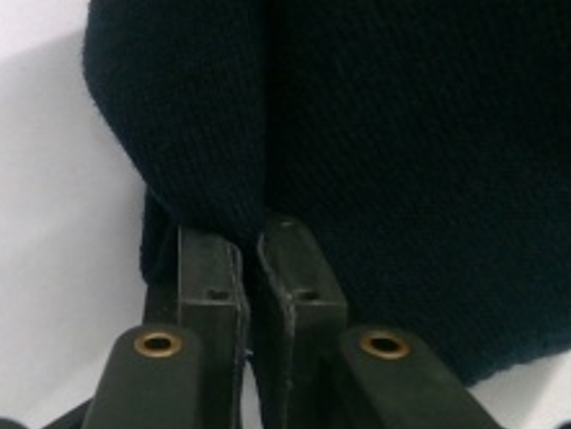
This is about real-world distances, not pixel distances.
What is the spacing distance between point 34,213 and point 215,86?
0.08 m

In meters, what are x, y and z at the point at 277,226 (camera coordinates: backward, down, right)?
(-0.111, 0.002, -0.002)

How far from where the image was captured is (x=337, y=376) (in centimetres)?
7.5

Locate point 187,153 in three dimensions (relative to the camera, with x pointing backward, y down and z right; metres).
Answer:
(-0.095, -0.010, -0.017)

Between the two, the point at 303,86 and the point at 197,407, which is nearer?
the point at 197,407

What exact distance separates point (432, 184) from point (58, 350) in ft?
0.30

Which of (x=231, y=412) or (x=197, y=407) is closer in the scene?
(x=197, y=407)

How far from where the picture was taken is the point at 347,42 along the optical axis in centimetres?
10.8

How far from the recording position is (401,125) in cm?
11.6

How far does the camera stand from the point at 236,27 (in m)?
0.10

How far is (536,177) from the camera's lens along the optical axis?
0.12 m

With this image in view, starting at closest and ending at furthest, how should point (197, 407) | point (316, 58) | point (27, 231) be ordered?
point (197, 407) → point (316, 58) → point (27, 231)

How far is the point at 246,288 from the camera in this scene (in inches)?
4.02

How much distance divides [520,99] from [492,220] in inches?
0.96

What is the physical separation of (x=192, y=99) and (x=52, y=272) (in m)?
0.07

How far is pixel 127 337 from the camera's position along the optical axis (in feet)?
0.24

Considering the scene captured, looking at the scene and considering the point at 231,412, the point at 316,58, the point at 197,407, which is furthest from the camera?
the point at 316,58

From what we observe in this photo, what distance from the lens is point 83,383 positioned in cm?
12.6

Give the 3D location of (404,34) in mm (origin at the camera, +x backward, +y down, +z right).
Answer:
(-109, -33, 21)

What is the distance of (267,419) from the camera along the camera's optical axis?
0.289 ft

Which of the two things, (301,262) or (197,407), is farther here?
(301,262)
